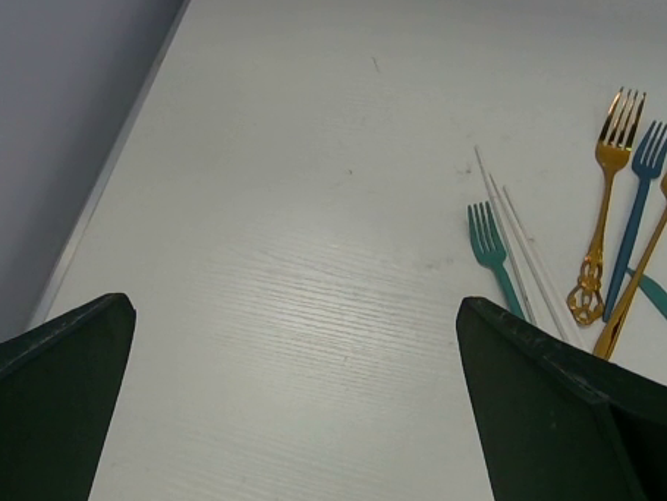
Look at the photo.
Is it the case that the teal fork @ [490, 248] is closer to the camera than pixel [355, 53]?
yes
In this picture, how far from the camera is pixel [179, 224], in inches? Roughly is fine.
Roughly 18 inches from the viewpoint.
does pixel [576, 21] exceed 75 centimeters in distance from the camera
no
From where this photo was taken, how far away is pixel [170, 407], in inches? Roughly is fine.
Its depth is about 15 inches.
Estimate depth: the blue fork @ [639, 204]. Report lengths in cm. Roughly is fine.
45 centimeters or so.
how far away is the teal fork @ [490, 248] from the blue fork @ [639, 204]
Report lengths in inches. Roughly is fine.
They're about 5 inches apart.
